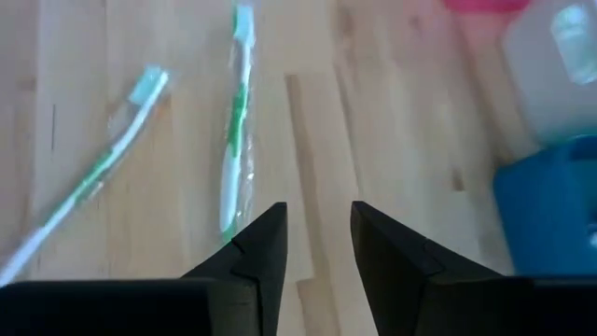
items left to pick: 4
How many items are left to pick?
4 items
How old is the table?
Can't tell from the photo.
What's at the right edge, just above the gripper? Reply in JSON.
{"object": "blue container"}
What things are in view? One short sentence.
Two thin white and green items that look like wrapped toothbrushes, a blue container, a whitish container, something pink and a black gripper on a wooden surface.
Depth estimate for the point at <270, 74>, please. (in cm) Number only.
24.1
distance from camera to the point at <468, 75>? (in cm) Number only.
26.9
